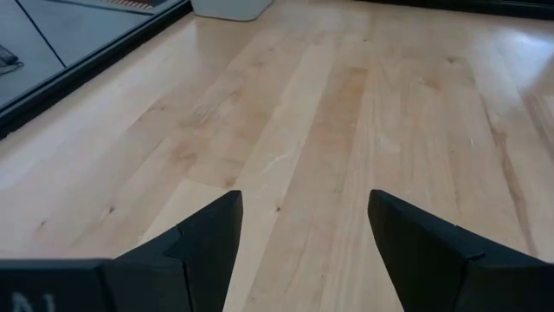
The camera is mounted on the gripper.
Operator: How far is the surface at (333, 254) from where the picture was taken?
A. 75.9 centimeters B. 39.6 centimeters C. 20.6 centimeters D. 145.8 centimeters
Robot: C.
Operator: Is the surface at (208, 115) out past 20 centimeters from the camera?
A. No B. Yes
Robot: B.
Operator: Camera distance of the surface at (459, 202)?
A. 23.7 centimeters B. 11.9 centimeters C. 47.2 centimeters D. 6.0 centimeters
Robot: A.
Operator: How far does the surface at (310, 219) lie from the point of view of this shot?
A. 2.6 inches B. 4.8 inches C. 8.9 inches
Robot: C.
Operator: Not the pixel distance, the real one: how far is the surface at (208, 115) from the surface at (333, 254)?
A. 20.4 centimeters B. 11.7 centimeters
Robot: A.
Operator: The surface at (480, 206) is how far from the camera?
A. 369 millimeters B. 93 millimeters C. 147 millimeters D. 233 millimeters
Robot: D.
